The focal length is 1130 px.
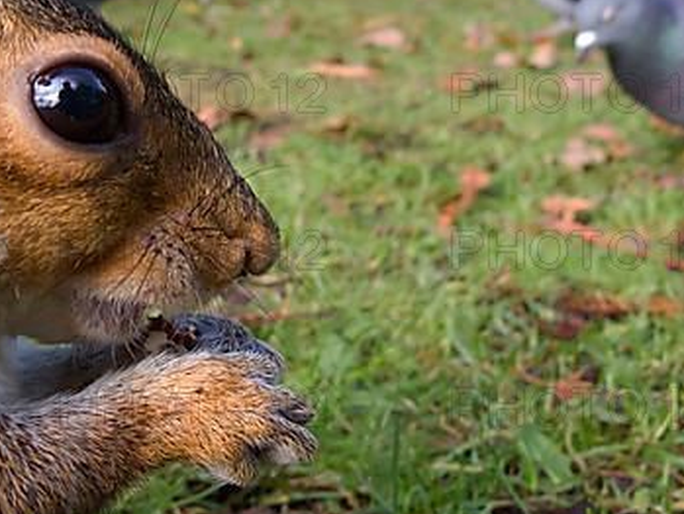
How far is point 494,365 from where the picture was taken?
177 cm

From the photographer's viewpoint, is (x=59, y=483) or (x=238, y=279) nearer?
(x=59, y=483)

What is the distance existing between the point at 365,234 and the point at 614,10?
3.72ft

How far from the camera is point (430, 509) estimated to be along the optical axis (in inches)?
54.9

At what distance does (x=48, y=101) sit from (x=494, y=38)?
5106 millimetres

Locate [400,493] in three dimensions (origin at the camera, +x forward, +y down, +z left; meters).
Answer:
(1.41, 0.29, -0.07)

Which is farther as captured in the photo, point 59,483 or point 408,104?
point 408,104

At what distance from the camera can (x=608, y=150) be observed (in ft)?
10.7

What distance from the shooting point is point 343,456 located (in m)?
1.48

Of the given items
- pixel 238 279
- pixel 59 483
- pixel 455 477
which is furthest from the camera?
pixel 455 477

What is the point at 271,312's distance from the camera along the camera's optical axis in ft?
6.38

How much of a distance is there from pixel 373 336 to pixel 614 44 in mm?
1538

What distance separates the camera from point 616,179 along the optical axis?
9.82 feet

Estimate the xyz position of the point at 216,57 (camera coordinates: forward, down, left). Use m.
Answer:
(4.82, -0.86, 0.54)

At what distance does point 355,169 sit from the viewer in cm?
287

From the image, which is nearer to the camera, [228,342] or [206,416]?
[206,416]

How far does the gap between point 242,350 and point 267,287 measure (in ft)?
3.34

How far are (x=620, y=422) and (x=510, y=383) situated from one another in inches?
7.0

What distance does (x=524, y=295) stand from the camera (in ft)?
6.70

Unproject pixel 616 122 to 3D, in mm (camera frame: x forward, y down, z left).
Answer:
(3714, -436, -884)

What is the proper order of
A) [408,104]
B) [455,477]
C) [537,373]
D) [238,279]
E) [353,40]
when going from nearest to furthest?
1. [238,279]
2. [455,477]
3. [537,373]
4. [408,104]
5. [353,40]

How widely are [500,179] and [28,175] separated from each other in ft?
6.97

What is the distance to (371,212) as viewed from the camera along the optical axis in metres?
2.58
